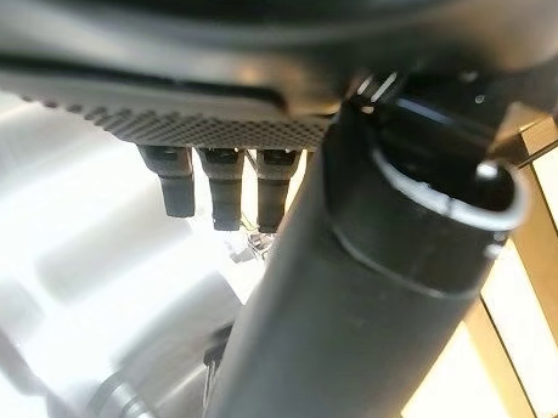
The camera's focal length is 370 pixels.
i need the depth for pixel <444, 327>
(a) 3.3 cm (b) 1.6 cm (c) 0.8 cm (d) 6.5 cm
d
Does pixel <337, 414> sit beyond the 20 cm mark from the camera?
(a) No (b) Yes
a
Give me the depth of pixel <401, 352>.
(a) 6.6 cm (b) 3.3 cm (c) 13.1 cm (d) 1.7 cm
a
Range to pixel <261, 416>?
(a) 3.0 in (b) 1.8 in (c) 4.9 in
a
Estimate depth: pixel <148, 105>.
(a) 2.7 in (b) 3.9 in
a
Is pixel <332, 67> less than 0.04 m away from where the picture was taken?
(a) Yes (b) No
b
